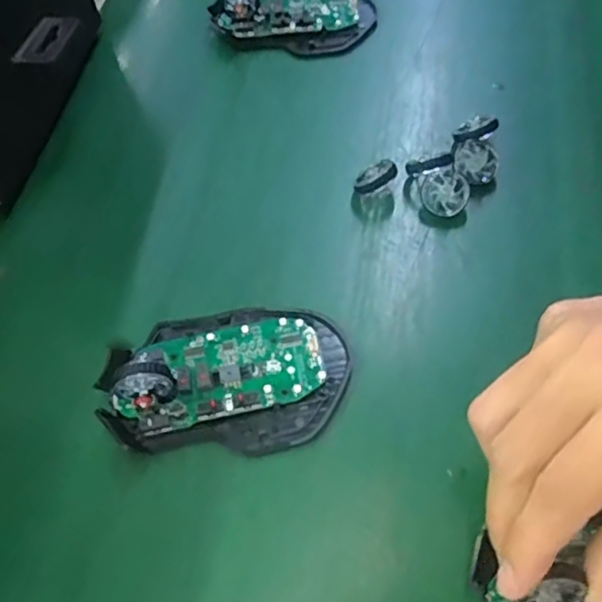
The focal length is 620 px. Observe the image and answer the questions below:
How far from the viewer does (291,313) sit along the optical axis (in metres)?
0.316

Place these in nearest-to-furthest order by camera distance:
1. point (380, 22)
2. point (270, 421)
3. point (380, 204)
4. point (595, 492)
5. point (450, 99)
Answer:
point (595, 492) → point (270, 421) → point (380, 204) → point (450, 99) → point (380, 22)

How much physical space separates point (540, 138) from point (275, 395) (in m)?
0.240

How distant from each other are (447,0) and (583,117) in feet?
0.465

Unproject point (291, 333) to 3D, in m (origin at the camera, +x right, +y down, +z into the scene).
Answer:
(-0.005, 0.016, 0.307)

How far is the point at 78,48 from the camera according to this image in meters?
0.446

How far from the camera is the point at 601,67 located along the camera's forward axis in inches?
16.63

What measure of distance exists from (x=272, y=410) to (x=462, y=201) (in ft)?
0.522

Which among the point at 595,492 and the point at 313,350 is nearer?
the point at 595,492

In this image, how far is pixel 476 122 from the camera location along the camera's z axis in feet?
1.207

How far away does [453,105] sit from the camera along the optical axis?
1.317 ft

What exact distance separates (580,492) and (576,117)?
29.2 cm

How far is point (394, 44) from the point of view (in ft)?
1.454

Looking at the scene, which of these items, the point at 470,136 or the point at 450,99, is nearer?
the point at 470,136

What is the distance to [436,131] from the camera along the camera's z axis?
0.387 m

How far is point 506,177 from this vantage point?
0.365 metres

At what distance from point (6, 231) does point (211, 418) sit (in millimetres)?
189

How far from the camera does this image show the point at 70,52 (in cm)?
44.1

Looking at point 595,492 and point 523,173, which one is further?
point 523,173

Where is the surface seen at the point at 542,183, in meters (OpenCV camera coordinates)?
(0.144, -0.070, 0.367)

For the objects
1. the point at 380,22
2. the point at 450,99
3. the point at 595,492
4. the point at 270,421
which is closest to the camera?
the point at 595,492

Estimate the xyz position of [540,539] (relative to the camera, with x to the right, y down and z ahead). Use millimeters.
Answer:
(75, 74, 192)

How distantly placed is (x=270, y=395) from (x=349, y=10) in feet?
1.007
